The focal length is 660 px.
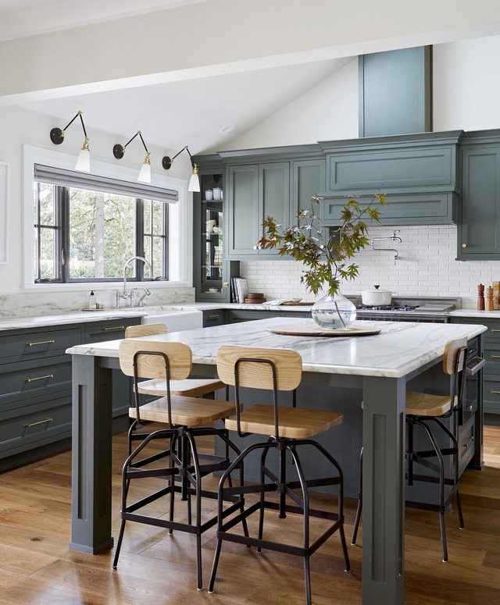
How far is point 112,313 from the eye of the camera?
527 cm

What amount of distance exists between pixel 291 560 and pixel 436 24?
2.69m

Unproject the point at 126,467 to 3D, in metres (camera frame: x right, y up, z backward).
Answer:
(-0.55, -0.73, -2.92)

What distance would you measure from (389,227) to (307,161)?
105 centimetres

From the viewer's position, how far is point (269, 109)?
22.8ft

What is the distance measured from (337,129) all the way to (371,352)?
4.41 m

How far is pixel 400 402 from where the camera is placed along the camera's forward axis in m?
2.42

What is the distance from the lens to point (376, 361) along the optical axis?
2.55 metres

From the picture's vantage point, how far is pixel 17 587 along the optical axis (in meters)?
2.67

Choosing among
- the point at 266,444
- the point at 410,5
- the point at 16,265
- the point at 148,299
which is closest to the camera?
the point at 266,444

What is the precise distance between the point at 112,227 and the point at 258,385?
13.1ft

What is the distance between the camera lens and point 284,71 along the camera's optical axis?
6235 mm

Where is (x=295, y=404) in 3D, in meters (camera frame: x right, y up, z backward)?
(0.25, -0.57, -3.62)

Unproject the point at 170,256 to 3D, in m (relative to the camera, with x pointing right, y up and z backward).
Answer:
(-0.85, 0.50, -7.10)

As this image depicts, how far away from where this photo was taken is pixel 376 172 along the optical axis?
238 inches

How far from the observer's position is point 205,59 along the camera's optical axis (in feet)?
12.6

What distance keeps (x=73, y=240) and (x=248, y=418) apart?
134 inches

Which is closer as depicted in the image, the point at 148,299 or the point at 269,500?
the point at 269,500

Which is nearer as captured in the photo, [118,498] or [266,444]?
[266,444]

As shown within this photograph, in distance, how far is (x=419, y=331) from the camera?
12.3ft

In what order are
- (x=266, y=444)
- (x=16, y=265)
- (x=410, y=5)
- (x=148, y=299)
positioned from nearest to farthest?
1. (x=266, y=444)
2. (x=410, y=5)
3. (x=16, y=265)
4. (x=148, y=299)

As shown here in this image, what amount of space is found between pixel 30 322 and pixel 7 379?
0.44m

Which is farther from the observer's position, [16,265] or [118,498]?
[16,265]
